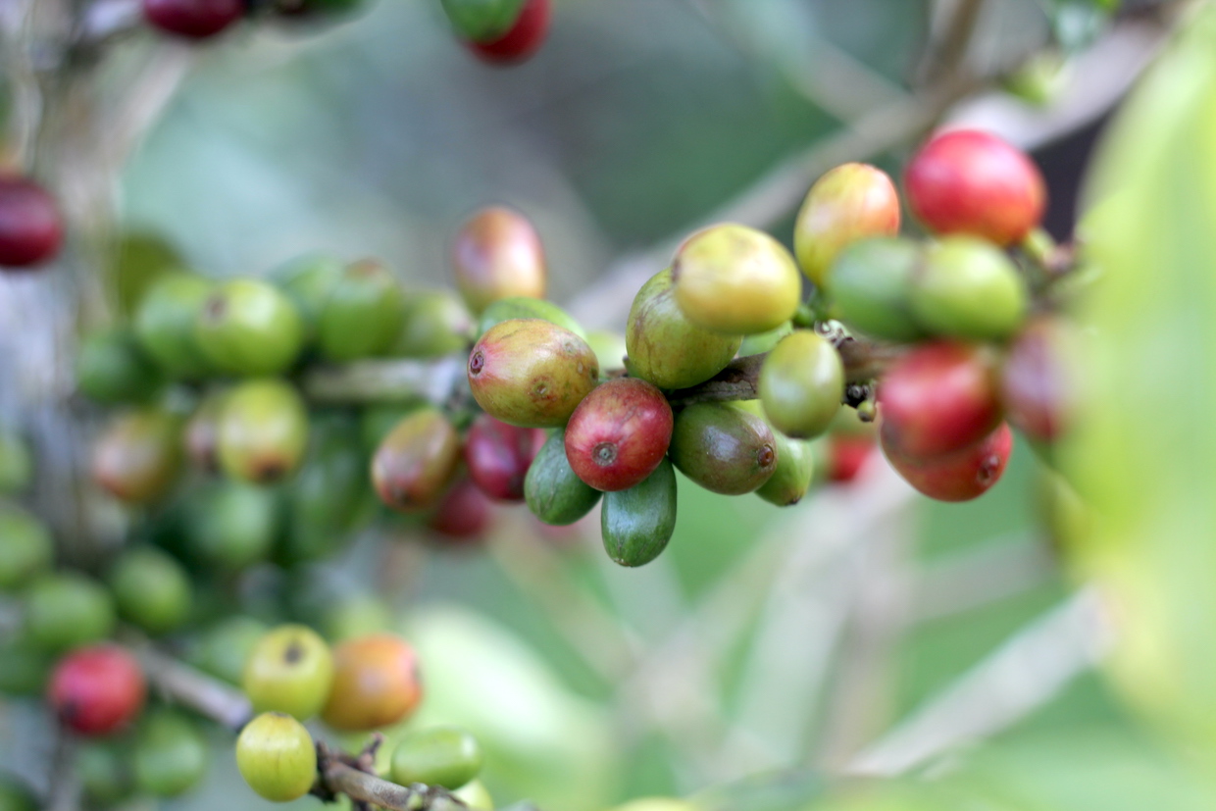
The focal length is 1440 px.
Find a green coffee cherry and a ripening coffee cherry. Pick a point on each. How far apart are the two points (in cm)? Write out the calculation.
Green coffee cherry: at (735, 279), depth ≈ 15.2 cm
Ripening coffee cherry: at (976, 187), depth ≈ 15.0 cm
Gap across the image ≈ 2.7 cm
Depth gap = 15.2 - 15.0 = 0.2 cm
Total distance = sqrt(gap across the image^2 + depth gap^2) = sqrt(2.7^2 + 0.2^2) = 2.7 cm
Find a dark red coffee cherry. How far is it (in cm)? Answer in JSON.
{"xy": [619, 434], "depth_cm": 16.2}
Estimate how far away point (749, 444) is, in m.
0.166
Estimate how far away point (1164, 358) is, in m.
0.116
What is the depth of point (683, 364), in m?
0.167
